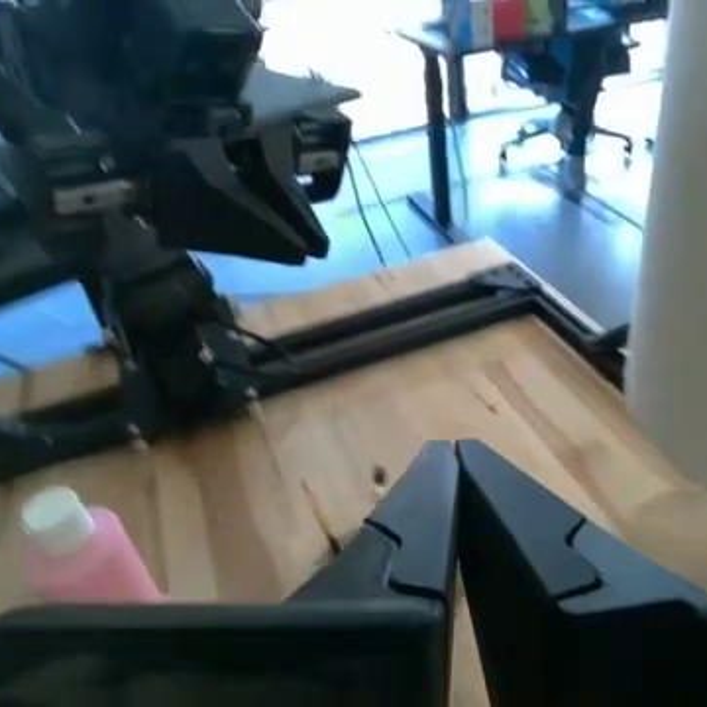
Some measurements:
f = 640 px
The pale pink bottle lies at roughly 12.2 inches from the camera.
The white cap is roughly 1.3 inches across.
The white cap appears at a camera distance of 11.9 inches.
